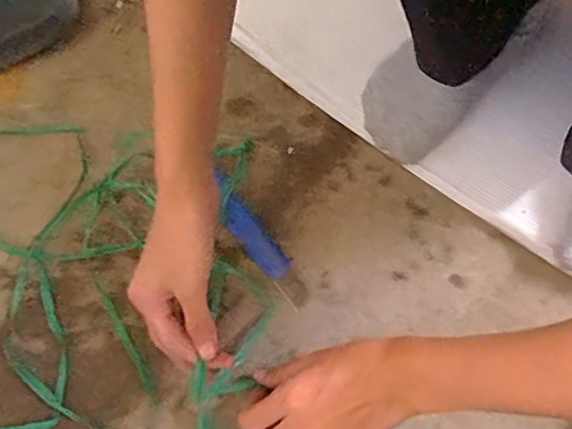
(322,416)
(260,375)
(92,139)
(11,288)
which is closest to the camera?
(322,416)

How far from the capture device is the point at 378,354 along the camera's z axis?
0.391 metres

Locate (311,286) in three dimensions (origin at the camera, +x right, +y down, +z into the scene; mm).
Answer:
(22, 58, 488)

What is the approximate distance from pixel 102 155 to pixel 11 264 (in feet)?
0.396

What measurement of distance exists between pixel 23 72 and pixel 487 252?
1.564ft

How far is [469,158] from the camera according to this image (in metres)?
0.499

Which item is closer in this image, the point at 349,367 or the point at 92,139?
the point at 349,367

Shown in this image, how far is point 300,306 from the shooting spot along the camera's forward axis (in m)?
0.479

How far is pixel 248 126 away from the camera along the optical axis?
21.93 inches

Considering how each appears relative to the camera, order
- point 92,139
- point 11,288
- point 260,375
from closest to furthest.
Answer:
point 260,375 < point 11,288 < point 92,139

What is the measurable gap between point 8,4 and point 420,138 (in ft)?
1.542

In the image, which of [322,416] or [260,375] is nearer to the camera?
[322,416]

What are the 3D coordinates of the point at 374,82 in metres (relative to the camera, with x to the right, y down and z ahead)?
(0.081, -0.119, 0.529)

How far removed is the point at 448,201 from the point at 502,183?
0.048 metres

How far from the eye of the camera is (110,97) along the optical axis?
0.580 metres

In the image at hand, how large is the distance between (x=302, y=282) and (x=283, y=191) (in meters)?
0.086

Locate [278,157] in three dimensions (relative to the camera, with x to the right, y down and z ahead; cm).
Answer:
(-0.5, -5.2, 54.2)

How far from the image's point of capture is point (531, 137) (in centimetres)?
48.1

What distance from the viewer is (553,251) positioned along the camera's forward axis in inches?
18.43

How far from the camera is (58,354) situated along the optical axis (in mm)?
474

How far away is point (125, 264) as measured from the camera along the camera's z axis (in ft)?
1.659

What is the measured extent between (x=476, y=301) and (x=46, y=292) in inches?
13.71

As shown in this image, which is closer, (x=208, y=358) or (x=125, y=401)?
(x=208, y=358)
